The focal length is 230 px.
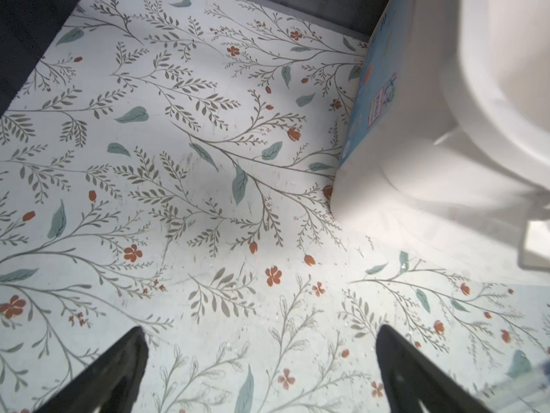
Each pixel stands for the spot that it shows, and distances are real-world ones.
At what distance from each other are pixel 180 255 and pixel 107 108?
16.5 centimetres

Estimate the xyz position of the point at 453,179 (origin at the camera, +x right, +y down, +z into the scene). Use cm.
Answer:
(8.5, -1.2, 11.8)

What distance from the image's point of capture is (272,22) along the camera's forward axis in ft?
1.04

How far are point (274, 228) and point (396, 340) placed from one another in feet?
0.52

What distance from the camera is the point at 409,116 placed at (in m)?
0.13

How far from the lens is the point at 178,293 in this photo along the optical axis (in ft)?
0.65

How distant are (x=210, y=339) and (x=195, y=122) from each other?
0.20 m

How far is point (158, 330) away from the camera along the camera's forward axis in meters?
0.19

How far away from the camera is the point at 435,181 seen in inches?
4.94

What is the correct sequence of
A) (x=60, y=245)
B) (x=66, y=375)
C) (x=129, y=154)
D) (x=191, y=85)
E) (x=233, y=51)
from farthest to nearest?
(x=233, y=51)
(x=191, y=85)
(x=129, y=154)
(x=60, y=245)
(x=66, y=375)

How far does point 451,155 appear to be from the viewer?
0.354 ft

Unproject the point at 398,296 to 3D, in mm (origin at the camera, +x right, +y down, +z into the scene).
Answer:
(124, 85, 244)

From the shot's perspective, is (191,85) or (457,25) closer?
(457,25)

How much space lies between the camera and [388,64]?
0.20m

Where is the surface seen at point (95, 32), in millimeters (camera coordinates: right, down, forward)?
(-206, -186, 254)

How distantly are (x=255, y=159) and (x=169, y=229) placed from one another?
0.11m

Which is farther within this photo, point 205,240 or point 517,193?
point 205,240

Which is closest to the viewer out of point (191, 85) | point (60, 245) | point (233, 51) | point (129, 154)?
point (60, 245)

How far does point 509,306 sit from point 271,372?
0.27m

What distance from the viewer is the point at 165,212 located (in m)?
0.22

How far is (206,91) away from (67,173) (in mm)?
161

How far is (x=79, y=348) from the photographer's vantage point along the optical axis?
17.2 cm

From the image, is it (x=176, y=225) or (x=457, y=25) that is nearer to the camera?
(x=457, y=25)
